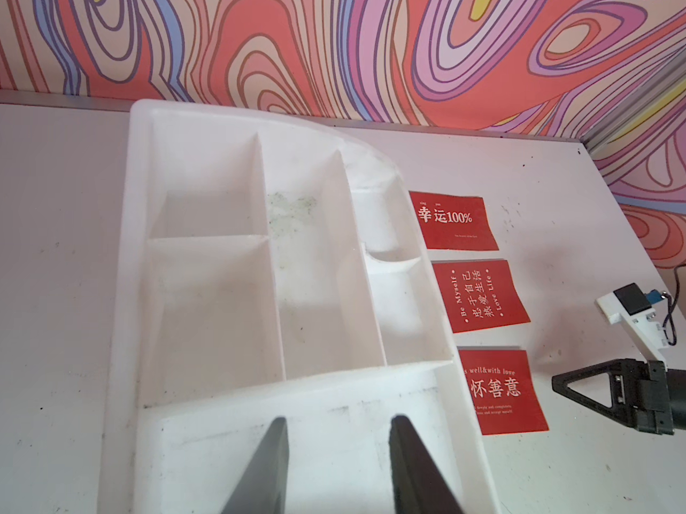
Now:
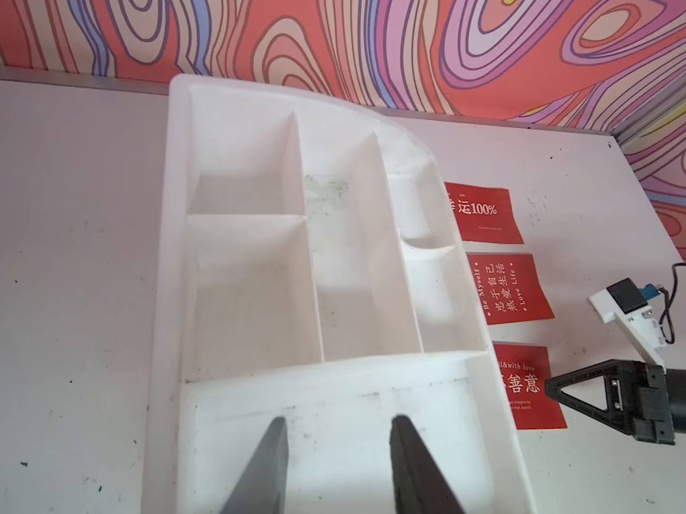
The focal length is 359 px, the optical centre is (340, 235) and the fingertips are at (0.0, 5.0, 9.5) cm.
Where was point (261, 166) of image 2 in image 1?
[228, 185]
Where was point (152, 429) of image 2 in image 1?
[107, 457]
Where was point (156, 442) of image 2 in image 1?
[111, 470]
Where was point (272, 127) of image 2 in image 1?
[236, 149]
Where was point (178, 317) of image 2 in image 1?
[134, 343]
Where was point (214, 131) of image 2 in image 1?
[178, 154]
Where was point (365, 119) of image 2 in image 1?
[328, 138]
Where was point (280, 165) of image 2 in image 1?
[247, 184]
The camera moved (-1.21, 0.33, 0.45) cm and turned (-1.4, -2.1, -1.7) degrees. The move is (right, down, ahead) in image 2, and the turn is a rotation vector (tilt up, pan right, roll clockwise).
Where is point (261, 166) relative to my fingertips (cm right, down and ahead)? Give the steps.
Match in image 1: (228, 185)
Lens distortion: small
With the camera's turn undone = (228, 185) rotated by (1.4, 2.1, 1.7) degrees = (244, 174)
Disparity in x = 244 - 261 = -17 px
Pixels from centre = 244 - 340 = -96 px
Depth = (focal length · move right - pixels from centre · move ahead) / disparity = (359 · (-1.21) - (-96) · 0.45) / (-17) = (-434.39 - (-43.2)) / (-17) = -391.19 / (-17) = 23.0 cm
Right of the camera ≈ -5.1 cm
Down from the camera ≈ -4.1 cm
From the fingertips = (right, down, depth) - fingertips = (-5.1, -4.1, 23.0) - (0.0, 5.0, 9.5) = (-5.1, -9.1, 13.5) cm
Between the fingers? no
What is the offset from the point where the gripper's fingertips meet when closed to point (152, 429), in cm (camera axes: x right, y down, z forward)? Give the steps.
Match in image 1: (107, 457)
Lens distortion: small
With the camera's turn undone = (107, 457) rotated by (1.4, 2.1, 1.7) degrees = (122, 434)
Disparity in x = 122 - 152 = -30 px
Pixels from centre = 122 - 340 = -218 px
Depth = (focal length · move right - pixels from centre · move ahead) / disparity = (359 · (-1.21) - (-218) · 0.45) / (-30) = (-434.39 - (-98.1)) / (-30) = -336.29 / (-30) = 11.2 cm
Right of the camera ≈ -5.9 cm
Down from the camera ≈ 5.7 cm
From the fingertips = (right, down, depth) - fingertips = (-5.9, 5.7, 11.2) - (0.0, 5.0, 9.5) = (-5.9, 0.7, 1.7) cm
Between the fingers? no
